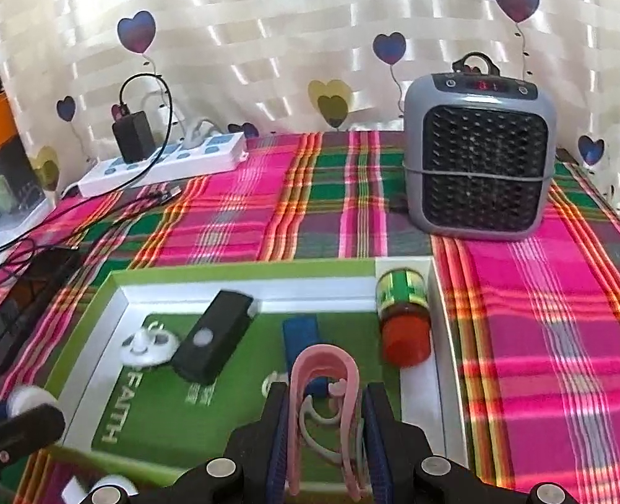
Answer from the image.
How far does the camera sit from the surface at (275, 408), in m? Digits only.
0.098
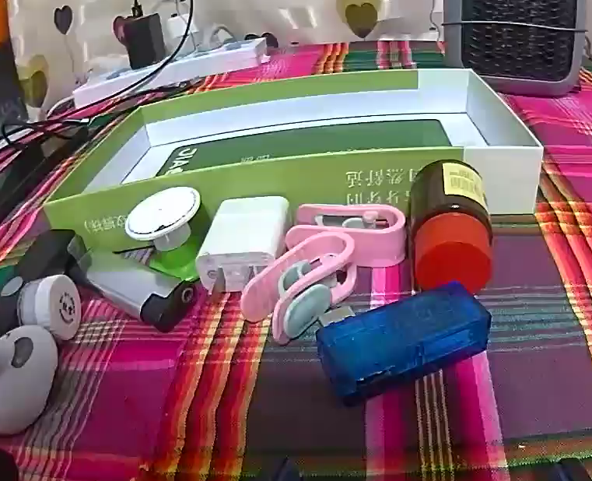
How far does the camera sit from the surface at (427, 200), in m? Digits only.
0.174
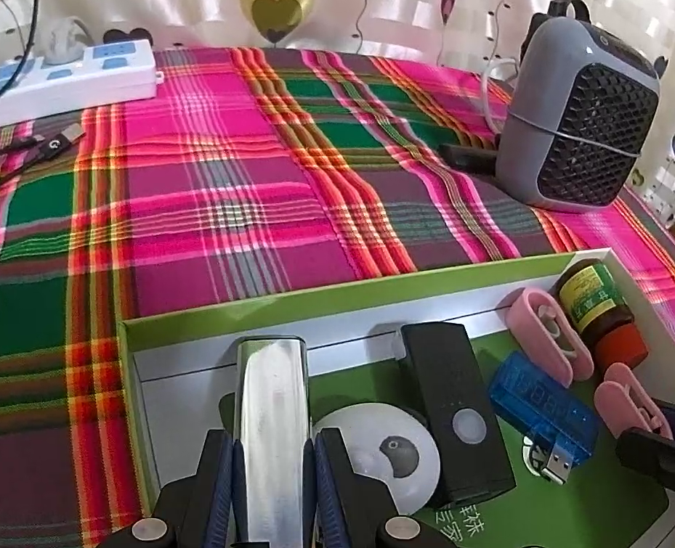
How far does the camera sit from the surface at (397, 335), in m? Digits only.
0.161
